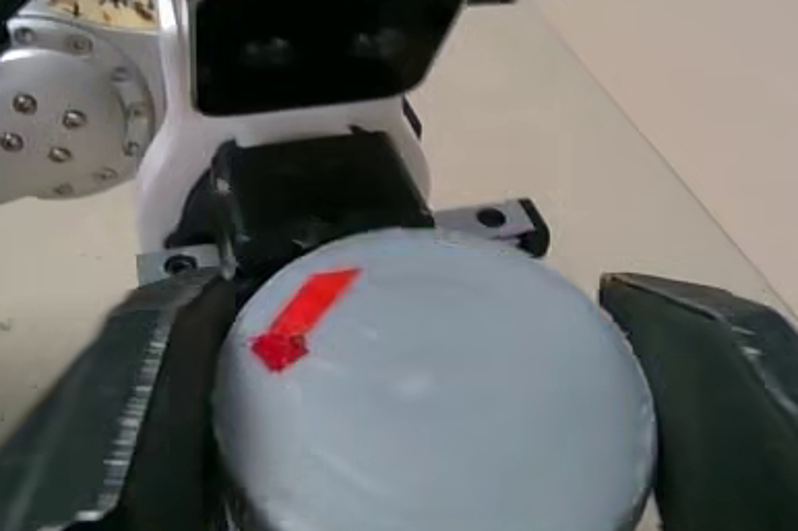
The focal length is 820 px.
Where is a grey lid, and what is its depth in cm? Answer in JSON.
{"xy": [443, 472], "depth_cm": 7.8}
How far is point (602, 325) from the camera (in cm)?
9.2
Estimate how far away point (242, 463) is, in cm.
8.0
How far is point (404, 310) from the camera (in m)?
0.093
